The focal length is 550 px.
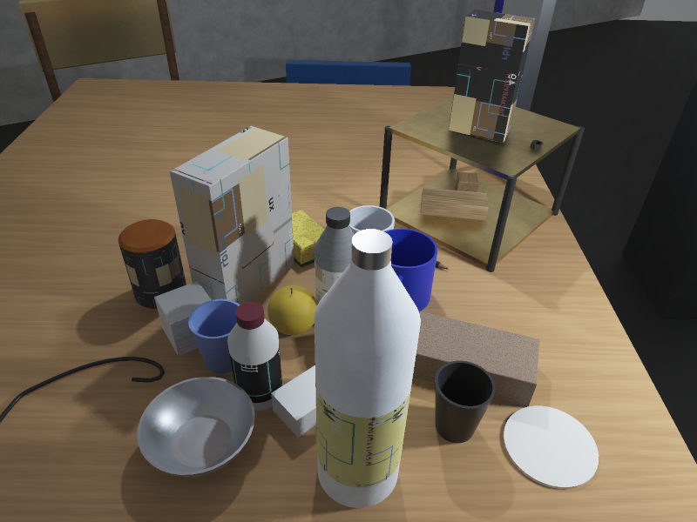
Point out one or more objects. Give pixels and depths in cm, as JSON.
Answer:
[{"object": "block", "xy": [297, 403], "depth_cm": 62.8}, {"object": "box", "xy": [480, 349], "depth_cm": 68.3}, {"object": "cup", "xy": [214, 324], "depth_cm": 71.2}, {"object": "bottle", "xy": [255, 355], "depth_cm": 59.9}]

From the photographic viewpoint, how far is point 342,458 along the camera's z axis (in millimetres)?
517

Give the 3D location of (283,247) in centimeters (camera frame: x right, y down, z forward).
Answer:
(-9.8, -2.0, 82.9)

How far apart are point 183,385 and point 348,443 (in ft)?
0.79

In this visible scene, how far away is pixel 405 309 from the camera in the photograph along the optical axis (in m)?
0.43

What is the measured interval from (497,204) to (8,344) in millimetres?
804

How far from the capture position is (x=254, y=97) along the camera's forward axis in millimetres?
1391

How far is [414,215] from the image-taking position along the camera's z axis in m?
0.98

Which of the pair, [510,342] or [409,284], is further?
[409,284]

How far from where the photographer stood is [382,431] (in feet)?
1.60

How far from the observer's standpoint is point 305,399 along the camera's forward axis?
632 millimetres

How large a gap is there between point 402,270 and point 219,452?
32.0 centimetres

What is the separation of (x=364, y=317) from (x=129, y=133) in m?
1.00

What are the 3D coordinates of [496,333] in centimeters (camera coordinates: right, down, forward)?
(18.9, 9.3, 70.4)

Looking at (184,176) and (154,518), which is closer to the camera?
(154,518)

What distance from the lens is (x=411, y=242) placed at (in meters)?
0.81

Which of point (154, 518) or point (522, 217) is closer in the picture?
point (154, 518)

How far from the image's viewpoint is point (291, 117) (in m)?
1.30
